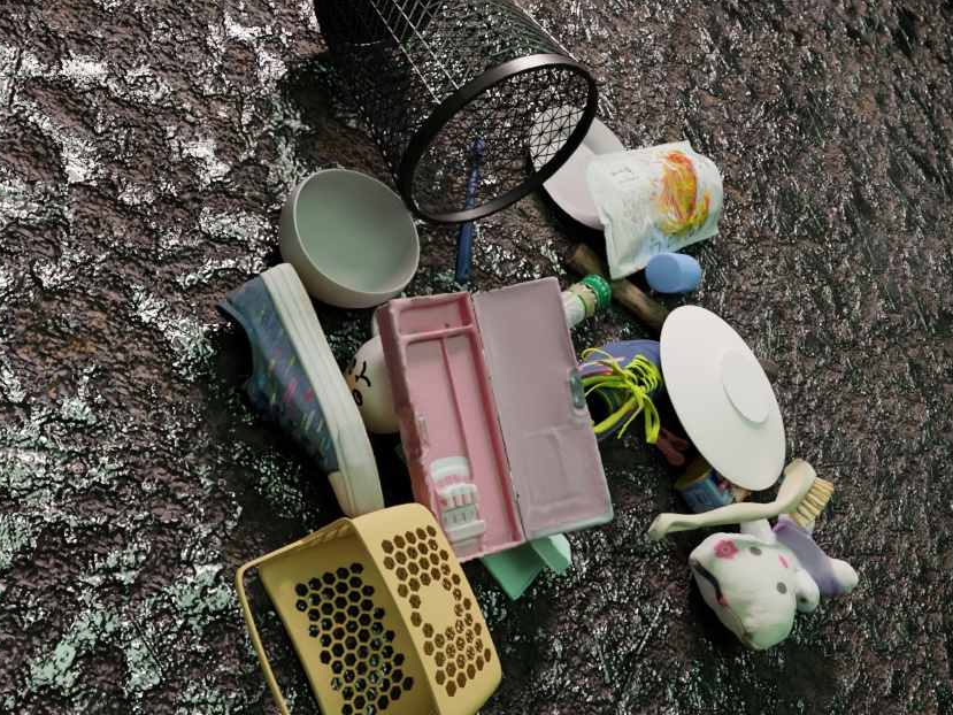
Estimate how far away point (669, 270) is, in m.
1.268
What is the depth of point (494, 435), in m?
0.907
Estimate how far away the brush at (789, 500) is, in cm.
111.2
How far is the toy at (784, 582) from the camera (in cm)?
116.0
